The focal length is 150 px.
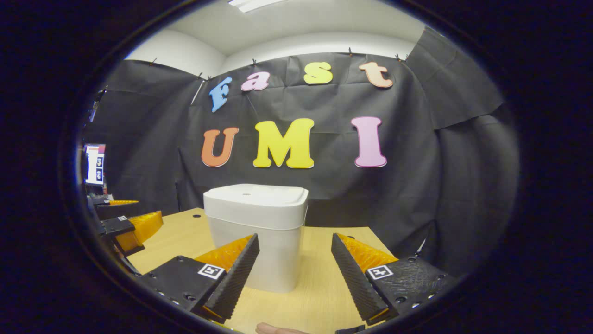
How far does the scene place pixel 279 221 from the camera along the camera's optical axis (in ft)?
0.730

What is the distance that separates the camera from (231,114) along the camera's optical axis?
89.8cm

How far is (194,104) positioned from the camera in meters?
0.953

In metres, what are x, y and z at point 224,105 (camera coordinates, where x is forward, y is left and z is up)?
(0.914, 0.557, 0.566)

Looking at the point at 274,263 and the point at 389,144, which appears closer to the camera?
the point at 274,263

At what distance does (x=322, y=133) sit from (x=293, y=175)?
0.988ft

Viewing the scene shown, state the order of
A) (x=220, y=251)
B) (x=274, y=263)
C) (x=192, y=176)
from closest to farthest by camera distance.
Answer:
(x=220, y=251) < (x=274, y=263) < (x=192, y=176)

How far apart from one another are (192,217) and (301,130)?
889mm

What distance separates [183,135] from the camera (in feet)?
3.057

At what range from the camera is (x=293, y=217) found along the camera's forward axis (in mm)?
230

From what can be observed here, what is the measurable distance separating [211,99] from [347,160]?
46.75 inches

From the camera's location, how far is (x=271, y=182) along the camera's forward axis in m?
0.829

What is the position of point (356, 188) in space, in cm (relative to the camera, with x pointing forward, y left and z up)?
(70.9, -29.2, -9.5)

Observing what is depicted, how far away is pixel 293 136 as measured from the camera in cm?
80.3

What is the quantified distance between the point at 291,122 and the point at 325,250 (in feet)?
2.474

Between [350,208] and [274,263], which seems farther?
[350,208]

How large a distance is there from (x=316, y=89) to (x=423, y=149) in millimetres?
743

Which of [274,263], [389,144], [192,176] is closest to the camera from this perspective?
[274,263]

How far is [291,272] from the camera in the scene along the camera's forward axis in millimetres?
245

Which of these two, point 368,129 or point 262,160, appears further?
point 262,160

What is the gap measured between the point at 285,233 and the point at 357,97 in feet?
2.801

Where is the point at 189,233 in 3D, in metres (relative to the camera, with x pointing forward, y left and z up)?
(0.499, 0.521, -0.334)

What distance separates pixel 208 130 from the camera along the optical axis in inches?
36.39
